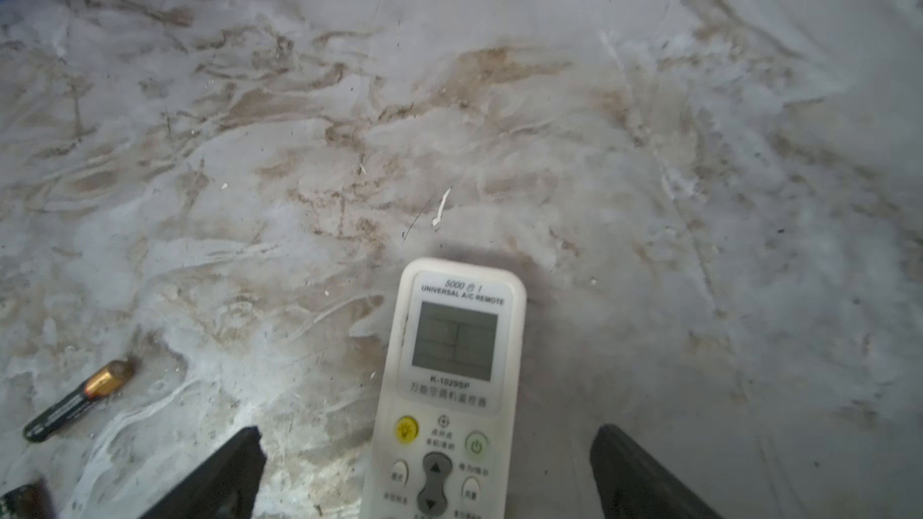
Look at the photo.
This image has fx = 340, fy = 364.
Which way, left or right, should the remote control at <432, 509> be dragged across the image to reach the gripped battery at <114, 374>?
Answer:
left
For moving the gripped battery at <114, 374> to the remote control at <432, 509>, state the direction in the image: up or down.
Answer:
down
